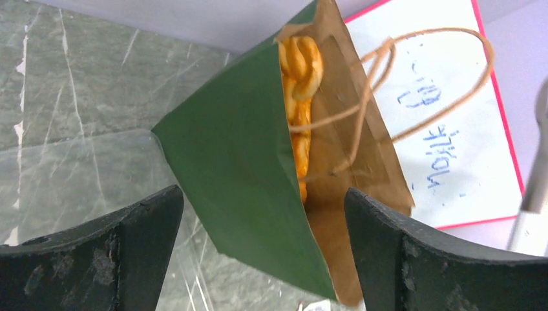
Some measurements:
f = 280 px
- lens-to-spot at column 507, row 38 distance: 477 millimetres
- the spot at column 171, row 266 depth from viewpoint: 378 millimetres
- the bag at column 239, row 175 distance from viewpoint: 253 millimetres
- the spot at column 514, row 113 distance from viewpoint: 469 millimetres
- distance from camera to the braided loaf at column 298, row 64: 279 millimetres
- distance camera to the spot at column 372, row 235: 106 millimetres
